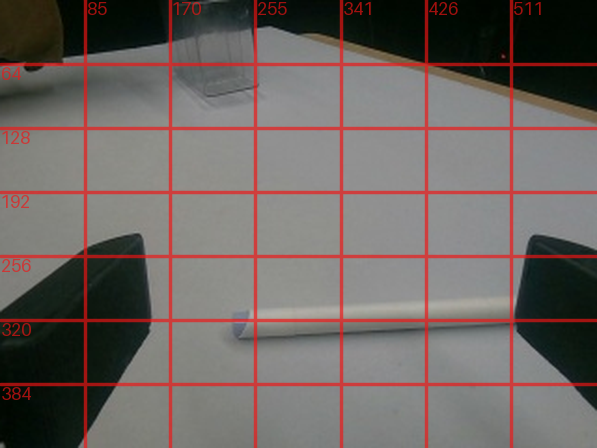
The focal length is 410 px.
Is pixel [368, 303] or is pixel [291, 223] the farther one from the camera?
pixel [291, 223]
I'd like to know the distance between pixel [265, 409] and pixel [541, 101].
20.0in
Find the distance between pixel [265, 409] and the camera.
6.2in
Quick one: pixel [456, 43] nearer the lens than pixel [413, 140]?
nope
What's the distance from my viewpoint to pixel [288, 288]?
8.3in
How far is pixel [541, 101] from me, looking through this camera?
19.6in
